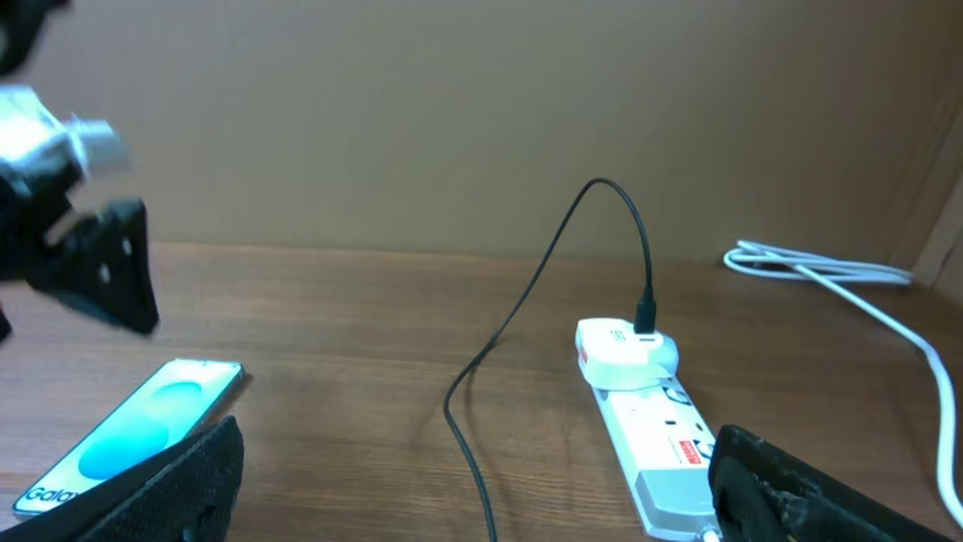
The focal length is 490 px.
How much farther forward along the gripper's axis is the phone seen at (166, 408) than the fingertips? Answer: 20.7 centimetres.
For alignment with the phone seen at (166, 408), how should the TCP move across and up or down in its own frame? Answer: 22.9 centimetres to the left; 16.9 centimetres down.
